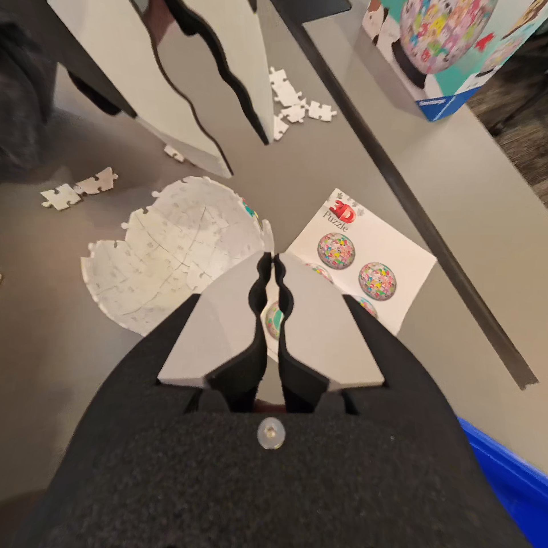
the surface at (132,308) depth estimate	17.0 cm
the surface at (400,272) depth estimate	27.1 cm
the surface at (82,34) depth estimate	9.2 cm
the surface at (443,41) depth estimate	27.1 cm
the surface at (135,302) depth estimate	17.5 cm
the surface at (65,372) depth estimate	22.2 cm
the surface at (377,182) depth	29.5 cm
